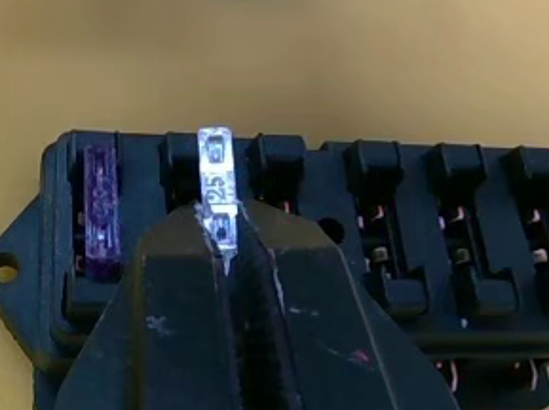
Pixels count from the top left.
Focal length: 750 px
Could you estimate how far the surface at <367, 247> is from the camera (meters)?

It's roughly 0.136 metres from the lens.

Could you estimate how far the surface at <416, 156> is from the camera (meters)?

It's roughly 0.145 metres from the lens.

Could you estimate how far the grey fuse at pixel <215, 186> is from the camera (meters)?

It's roughly 0.107 metres from the lens.

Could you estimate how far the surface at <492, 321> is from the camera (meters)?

It's roughly 0.134 metres from the lens.

